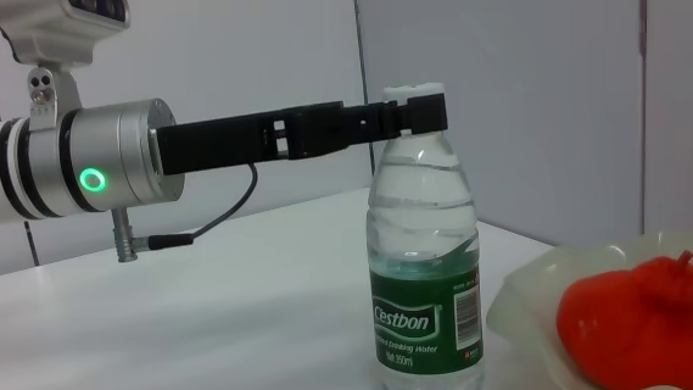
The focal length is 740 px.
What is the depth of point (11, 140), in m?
0.397
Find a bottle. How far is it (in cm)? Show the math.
Position in the image: (423, 237)
Edges: (371, 280), (478, 272)
Apparent size = √((478 - 371)² + (280 - 272)²) = 107 px
True size ≈ 5.7 cm
Distance = focal length · true size / apparent size = 740 · 5.7 / 107 = 39.4 cm
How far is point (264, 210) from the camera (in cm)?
88.1
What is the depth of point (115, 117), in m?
0.388
